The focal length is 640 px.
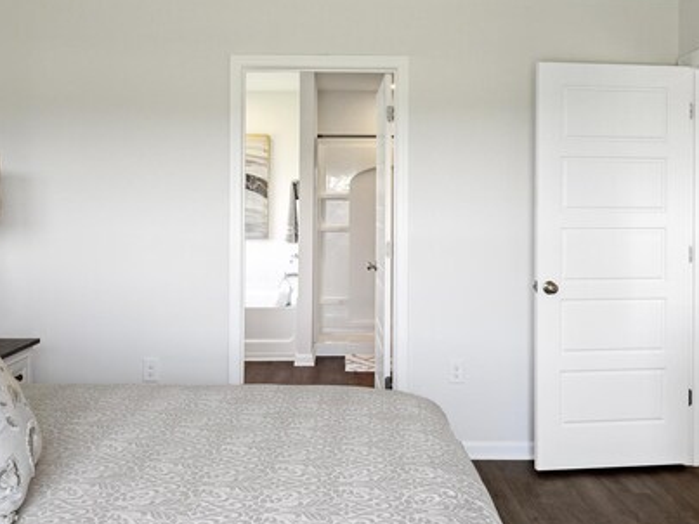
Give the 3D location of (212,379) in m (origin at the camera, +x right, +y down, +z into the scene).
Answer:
(-0.73, 0.62, 3.46)

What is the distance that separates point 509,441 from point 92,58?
9.94 feet

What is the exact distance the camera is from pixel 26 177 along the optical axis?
11.0ft

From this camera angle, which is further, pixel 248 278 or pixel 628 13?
pixel 248 278

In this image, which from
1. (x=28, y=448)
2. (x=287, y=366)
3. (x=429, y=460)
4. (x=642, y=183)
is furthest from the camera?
(x=287, y=366)

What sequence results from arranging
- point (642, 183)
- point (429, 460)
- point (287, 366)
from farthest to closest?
point (287, 366), point (642, 183), point (429, 460)

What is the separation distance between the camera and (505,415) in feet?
11.5

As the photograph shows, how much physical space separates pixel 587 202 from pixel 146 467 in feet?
8.43

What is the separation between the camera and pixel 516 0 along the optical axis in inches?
132

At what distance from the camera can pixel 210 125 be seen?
11.0 ft

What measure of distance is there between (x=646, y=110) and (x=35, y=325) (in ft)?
11.1

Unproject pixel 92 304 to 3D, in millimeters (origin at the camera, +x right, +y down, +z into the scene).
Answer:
(-1369, 224, 3417)

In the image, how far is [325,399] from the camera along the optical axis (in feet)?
6.76

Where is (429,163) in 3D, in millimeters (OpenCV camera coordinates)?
(427, -527, 3403)

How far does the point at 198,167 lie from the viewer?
11.1ft

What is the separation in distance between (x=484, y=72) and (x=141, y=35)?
1.84 metres

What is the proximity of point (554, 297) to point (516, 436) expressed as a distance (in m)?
0.81

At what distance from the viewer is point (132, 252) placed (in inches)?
134

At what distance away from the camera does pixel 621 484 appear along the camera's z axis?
126 inches

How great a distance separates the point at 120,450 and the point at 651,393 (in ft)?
9.08

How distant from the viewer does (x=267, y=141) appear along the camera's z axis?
248 inches

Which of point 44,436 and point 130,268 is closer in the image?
point 44,436

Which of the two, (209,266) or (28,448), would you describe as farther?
(209,266)
